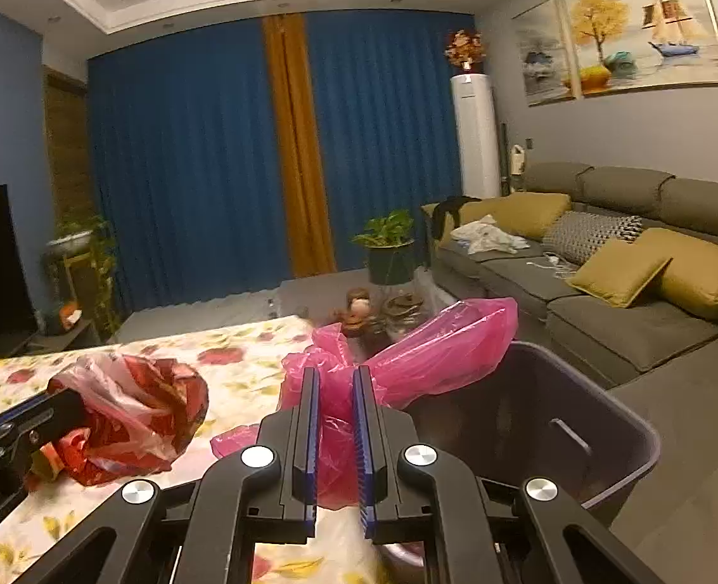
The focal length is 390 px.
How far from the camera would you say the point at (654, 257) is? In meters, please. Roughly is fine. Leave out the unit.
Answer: 1.3
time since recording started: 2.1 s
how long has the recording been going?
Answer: it's been going for 2.1 s.
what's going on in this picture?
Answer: a gripper is holding a crumpled pink plastic bag next to a bin and a flowery tablecloth, in a living room with a grey sofa and blue curtains.
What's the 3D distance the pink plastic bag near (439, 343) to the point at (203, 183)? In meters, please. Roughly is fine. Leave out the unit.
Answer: 3.3
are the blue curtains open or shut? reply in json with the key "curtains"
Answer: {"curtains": "shut"}
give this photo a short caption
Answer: tidying up the living room
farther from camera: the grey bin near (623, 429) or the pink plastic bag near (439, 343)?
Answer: grey bin
